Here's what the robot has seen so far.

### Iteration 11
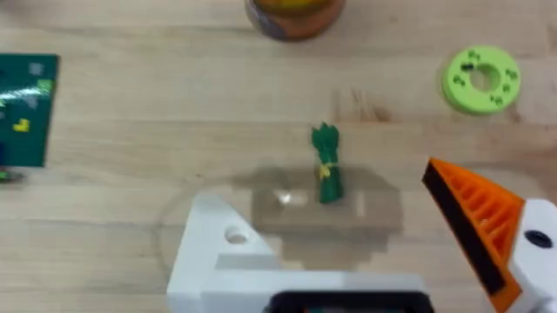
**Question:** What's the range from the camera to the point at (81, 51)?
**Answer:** 45.0 cm

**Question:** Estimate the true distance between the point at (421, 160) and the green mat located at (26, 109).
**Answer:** 53.9 cm

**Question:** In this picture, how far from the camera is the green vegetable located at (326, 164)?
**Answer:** 38.9 cm


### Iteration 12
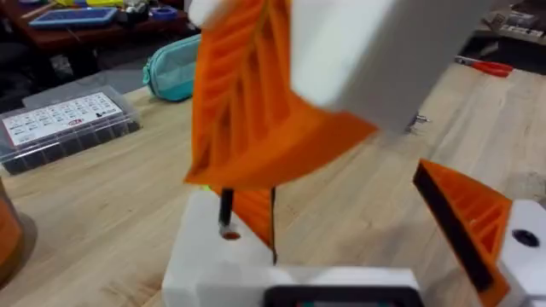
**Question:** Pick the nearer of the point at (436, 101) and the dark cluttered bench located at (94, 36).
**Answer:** the point at (436, 101)

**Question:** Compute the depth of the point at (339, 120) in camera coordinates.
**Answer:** 7.6 cm

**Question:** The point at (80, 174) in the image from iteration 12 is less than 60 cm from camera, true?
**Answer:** yes

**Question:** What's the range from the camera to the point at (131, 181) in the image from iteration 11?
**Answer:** 42.2 cm

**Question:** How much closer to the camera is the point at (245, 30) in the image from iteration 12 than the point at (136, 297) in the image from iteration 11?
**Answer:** 28.1 cm

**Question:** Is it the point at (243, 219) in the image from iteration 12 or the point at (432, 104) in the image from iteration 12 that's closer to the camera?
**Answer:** the point at (243, 219) in the image from iteration 12

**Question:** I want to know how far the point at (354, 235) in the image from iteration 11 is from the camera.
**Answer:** 40.2 cm

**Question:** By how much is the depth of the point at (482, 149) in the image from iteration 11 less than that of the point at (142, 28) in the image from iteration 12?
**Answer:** 99.8 cm

